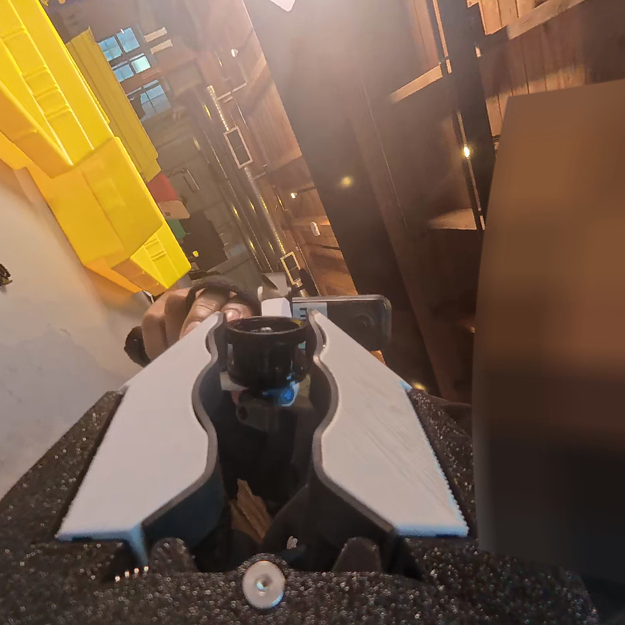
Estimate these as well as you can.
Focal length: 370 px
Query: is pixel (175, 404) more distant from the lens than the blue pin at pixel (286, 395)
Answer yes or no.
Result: No.
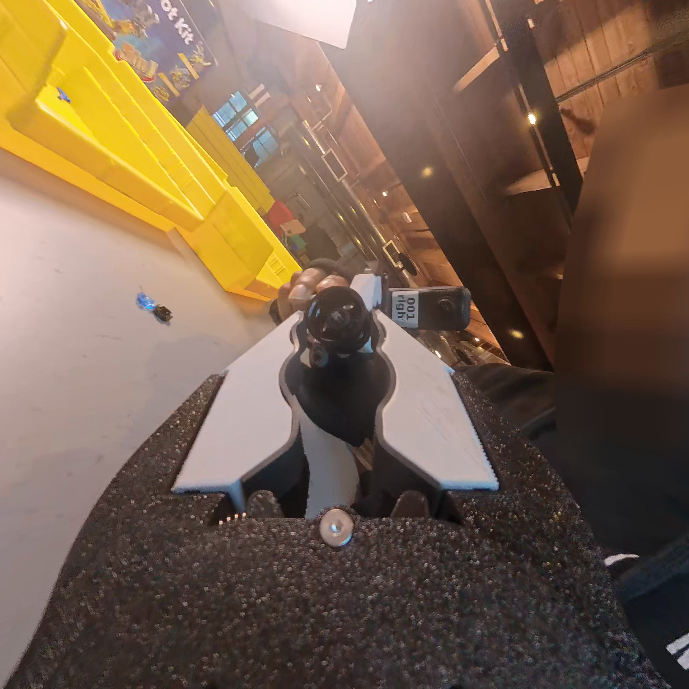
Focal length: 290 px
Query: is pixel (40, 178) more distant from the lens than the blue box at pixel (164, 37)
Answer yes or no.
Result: No.
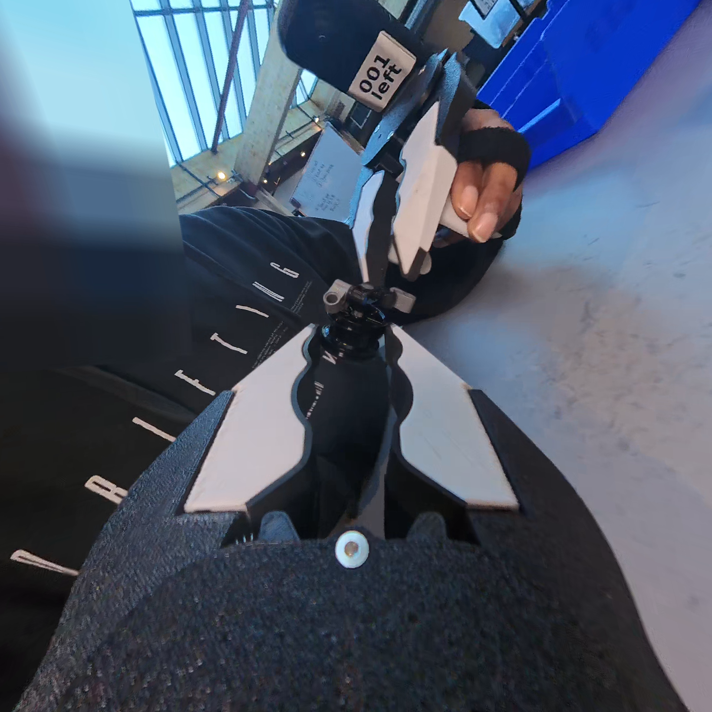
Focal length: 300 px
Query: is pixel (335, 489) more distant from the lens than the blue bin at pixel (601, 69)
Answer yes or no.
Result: No.
